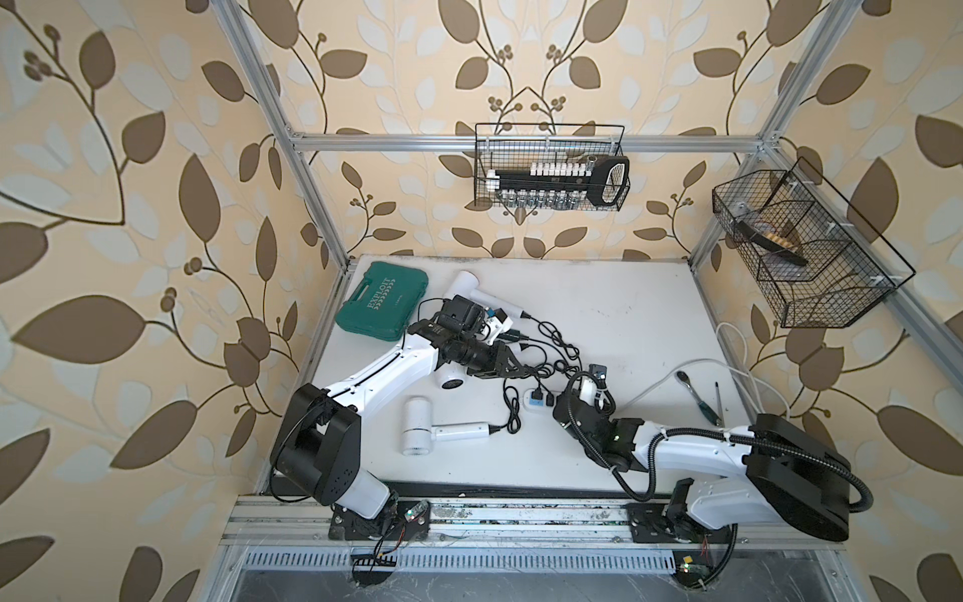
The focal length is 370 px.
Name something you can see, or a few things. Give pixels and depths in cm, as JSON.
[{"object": "green plastic tool case", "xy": [381, 302], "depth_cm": 105.6}, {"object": "black white socket set", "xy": [605, 181], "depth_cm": 85.7}, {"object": "black brush in basket", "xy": [779, 244], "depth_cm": 76.2}]
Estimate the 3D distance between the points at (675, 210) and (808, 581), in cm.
89.9
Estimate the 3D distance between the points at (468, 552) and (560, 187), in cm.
80.0
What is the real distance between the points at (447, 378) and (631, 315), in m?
0.582
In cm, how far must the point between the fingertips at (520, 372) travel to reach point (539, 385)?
9.1
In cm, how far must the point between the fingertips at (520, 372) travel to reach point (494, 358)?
10.8
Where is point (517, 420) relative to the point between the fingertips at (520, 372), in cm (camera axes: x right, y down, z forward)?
-0.1, 13.1, 8.2
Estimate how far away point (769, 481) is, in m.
0.424
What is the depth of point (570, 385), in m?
0.667
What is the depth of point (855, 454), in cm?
70.8
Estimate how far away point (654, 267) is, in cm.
122.4
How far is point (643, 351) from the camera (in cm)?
101.1
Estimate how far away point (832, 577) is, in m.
0.693
